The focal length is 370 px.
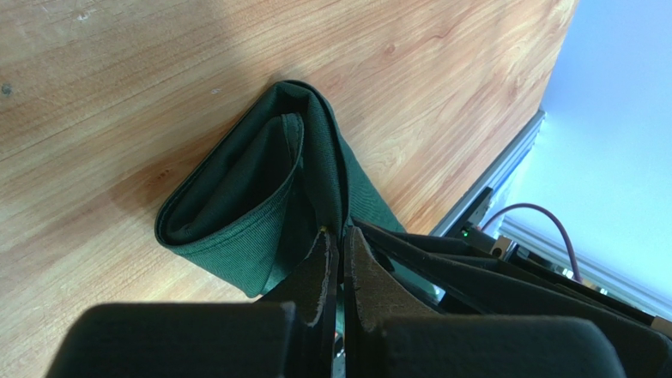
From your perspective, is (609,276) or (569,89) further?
(609,276)

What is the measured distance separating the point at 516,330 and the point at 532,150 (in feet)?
2.464

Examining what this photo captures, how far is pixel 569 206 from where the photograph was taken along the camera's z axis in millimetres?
704

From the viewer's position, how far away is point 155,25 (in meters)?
0.107

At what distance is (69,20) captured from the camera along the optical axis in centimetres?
9.2

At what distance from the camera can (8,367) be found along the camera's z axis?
12.3 centimetres

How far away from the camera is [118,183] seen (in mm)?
121

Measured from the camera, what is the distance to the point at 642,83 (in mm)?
523

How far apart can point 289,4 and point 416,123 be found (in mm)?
154

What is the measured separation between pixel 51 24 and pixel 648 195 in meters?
0.787

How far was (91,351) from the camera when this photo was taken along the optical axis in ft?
0.102

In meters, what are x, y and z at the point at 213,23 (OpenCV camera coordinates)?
(-0.040, -0.054, 0.120)

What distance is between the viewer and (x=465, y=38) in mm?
265

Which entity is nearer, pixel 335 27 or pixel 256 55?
pixel 256 55

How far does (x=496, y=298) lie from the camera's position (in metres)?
0.141

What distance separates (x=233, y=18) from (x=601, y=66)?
0.615m

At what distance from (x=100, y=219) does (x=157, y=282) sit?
0.043m

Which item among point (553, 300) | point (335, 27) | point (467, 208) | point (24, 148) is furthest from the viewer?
point (467, 208)

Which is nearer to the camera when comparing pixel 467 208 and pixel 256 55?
pixel 256 55

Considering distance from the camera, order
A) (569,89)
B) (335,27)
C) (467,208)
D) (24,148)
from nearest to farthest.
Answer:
(24,148) < (335,27) < (467,208) < (569,89)

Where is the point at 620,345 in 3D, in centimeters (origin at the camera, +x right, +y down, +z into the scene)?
(9.5, 5.2, 12.0)

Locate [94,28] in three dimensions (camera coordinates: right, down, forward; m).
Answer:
(-0.063, -0.042, 0.097)

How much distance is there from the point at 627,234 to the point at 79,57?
0.837 metres
